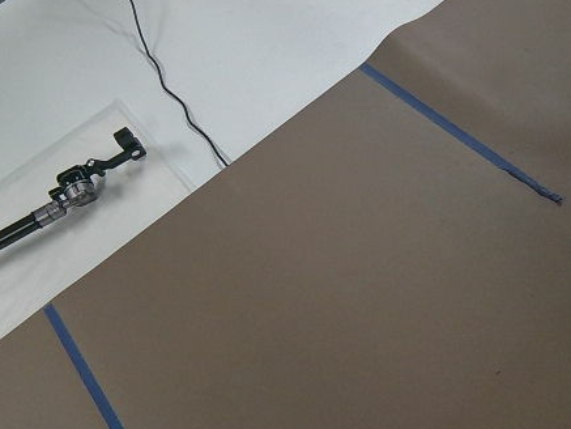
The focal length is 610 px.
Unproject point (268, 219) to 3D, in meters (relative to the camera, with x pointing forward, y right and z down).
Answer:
(0.580, -0.016, 0.004)

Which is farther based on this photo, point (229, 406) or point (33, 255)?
point (33, 255)

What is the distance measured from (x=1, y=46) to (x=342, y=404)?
2.796ft

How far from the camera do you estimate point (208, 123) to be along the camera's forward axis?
81.1 cm

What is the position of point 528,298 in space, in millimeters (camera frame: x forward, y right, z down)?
(480, 194, 67)

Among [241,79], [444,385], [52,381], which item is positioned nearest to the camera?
[444,385]

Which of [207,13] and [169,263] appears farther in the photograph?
[207,13]

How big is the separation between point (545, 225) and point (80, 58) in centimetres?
73.4

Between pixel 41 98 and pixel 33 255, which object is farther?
pixel 41 98

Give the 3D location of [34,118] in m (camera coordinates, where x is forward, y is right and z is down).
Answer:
(0.897, -0.366, -0.140)

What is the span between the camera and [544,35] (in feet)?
2.022

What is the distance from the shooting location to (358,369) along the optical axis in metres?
0.484

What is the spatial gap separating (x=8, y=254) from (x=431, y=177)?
53.5 cm

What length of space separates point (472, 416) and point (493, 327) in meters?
0.072

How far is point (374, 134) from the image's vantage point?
0.601 meters

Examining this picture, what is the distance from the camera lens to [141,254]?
0.593 metres

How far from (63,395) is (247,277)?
0.191m

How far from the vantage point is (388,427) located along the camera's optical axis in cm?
45.5

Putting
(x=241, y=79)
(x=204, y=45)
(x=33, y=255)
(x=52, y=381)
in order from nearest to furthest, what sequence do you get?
1. (x=52, y=381)
2. (x=33, y=255)
3. (x=241, y=79)
4. (x=204, y=45)

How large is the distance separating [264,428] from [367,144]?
0.930 feet

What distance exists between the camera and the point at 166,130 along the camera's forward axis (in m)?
0.823

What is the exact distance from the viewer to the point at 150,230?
60.6 centimetres

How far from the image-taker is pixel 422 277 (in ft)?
1.677
